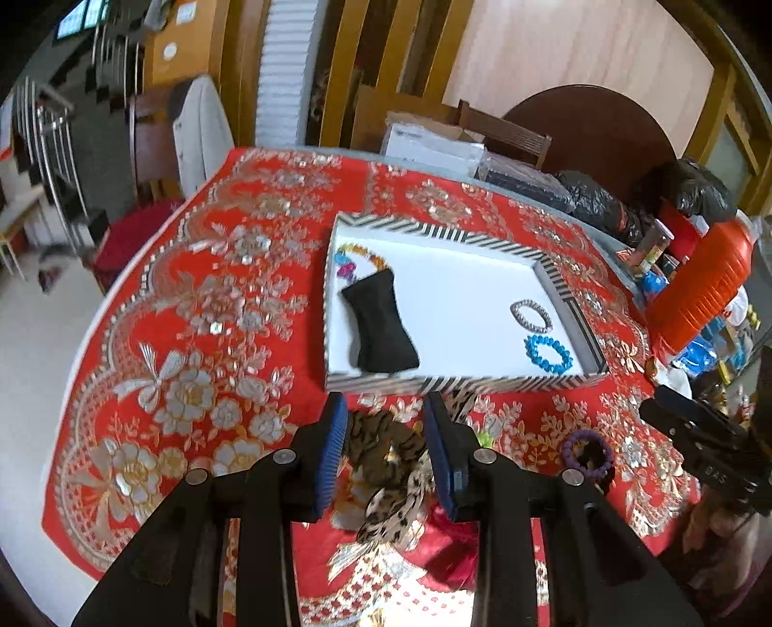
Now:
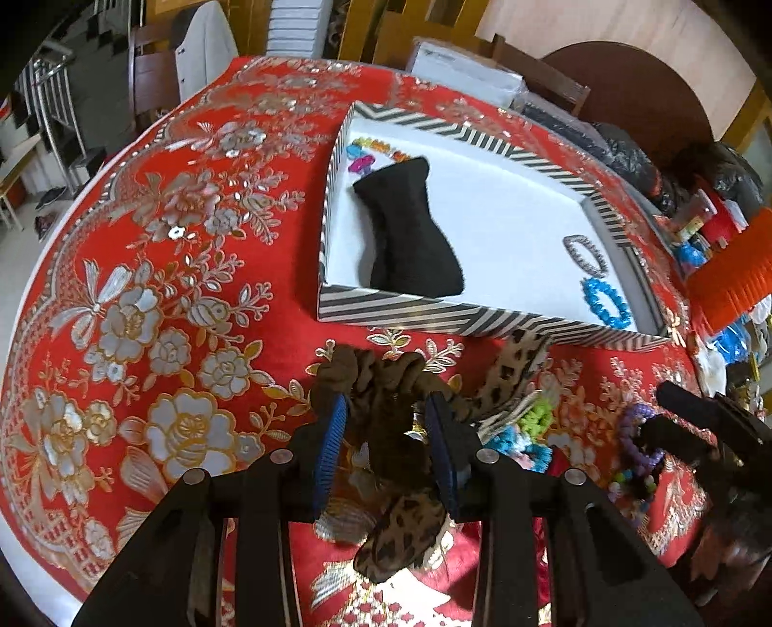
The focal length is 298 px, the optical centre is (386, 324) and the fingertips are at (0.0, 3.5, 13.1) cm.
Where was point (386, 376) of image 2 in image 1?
[370, 425]
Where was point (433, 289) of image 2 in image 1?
[398, 367]
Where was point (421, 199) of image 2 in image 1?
[389, 301]
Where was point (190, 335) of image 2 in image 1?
[239, 403]
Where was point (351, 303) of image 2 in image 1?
[346, 381]
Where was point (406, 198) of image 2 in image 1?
[377, 304]
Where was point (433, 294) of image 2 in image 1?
[399, 370]
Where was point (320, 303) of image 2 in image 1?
[327, 382]
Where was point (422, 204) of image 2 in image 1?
[390, 304]
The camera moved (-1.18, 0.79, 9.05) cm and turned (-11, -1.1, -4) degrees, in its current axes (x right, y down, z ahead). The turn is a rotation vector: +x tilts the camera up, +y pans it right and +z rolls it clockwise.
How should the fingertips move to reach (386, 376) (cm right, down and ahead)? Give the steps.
Match in image 1: (370, 425)
Lens distortion: too large to triangulate
Estimated depth ≈ 13.5 cm
Right of the camera = (x - centre x) × depth / focal length = (386 - 386) × 13.5 / 298 = 0.0 cm
Down from the camera = (y - centre y) × depth / focal length = (376 - 324) × 13.5 / 298 = 2.4 cm
From the fingertips = (right, down, depth) - fingertips = (0.0, 2.4, 13.5) - (0.0, 3.5, 13.1) = (0.0, -1.1, 0.4) cm
Would closing now pinch that exact spot? maybe
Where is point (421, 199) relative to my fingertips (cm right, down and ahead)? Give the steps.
Match in image 1: (389, 301)
Lens distortion: too large to triangulate
Estimated depth ≈ 17.0 cm
Right of the camera ≈ 2.1 cm
Down from the camera ≈ -7.6 cm
From the fingertips = (right, down, depth) - fingertips = (2.1, -7.6, 17.0) - (0.0, 3.5, 13.1) = (2.1, -11.1, 3.9) cm
Would closing now pinch that exact spot? no
